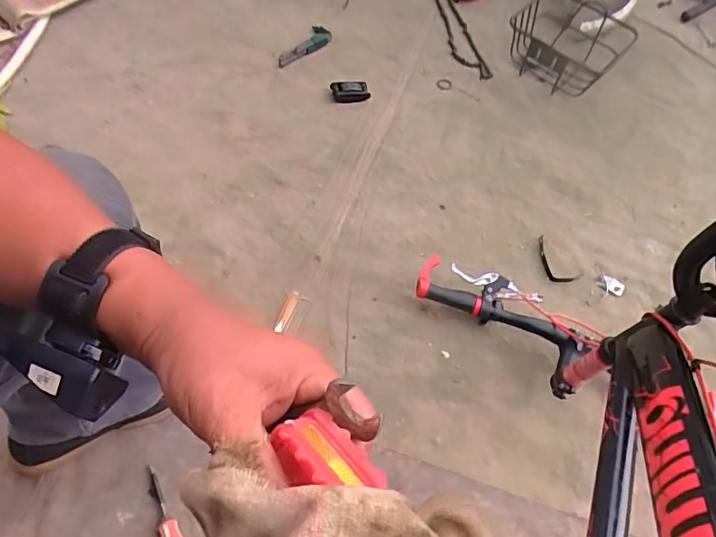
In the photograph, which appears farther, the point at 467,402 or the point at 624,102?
the point at 624,102

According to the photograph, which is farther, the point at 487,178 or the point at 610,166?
the point at 610,166

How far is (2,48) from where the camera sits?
40.67 inches

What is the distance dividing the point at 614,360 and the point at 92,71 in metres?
1.127

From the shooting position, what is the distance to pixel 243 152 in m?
1.027

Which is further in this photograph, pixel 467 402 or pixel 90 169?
pixel 467 402

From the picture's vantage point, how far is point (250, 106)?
108.4 cm

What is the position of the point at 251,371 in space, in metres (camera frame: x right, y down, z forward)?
(-0.054, 0.052, 0.252)

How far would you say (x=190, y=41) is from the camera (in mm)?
1109

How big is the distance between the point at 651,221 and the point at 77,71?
4.103ft

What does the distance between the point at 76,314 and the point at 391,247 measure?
700 mm

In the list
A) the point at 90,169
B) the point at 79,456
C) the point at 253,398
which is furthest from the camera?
the point at 79,456

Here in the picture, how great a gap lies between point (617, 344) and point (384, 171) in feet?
1.870

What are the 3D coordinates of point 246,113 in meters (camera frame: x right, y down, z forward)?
(-0.241, -0.336, 1.073)

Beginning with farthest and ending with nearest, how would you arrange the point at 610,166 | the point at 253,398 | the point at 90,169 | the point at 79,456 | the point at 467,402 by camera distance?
1. the point at 610,166
2. the point at 467,402
3. the point at 79,456
4. the point at 90,169
5. the point at 253,398

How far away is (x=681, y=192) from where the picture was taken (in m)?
1.071

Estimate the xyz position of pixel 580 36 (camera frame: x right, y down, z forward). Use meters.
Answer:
(0.519, -0.541, 1.159)

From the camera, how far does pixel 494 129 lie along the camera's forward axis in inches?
44.68

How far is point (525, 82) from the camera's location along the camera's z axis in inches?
45.85

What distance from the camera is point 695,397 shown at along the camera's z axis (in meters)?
0.483

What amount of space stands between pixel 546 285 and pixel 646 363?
351mm

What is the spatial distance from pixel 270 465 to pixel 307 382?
0.046 metres

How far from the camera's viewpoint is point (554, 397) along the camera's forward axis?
824mm
